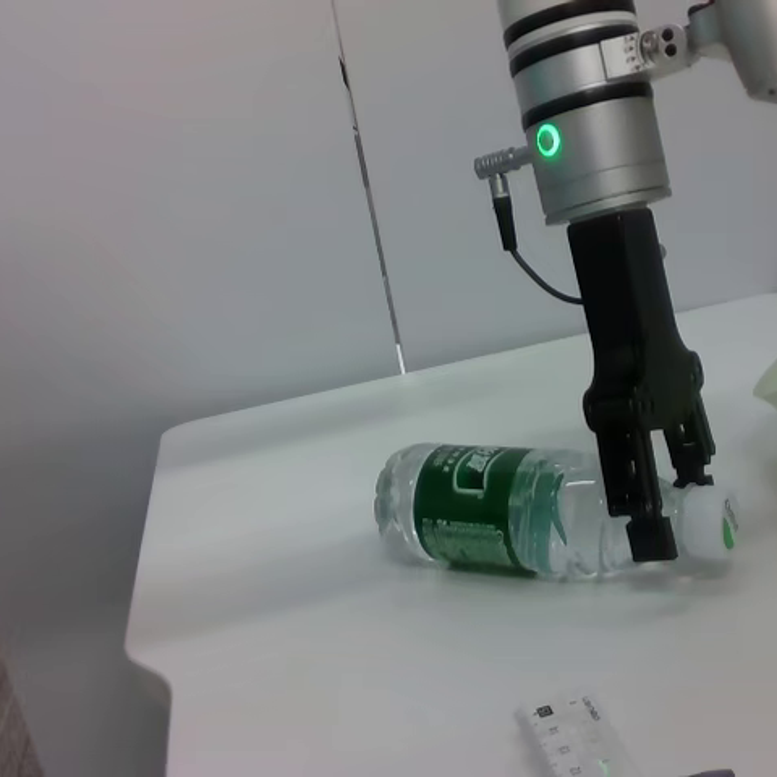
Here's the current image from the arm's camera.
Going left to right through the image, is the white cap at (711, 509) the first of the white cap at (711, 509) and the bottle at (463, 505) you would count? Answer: no
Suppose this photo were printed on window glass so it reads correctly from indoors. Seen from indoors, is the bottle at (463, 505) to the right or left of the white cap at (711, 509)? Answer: left
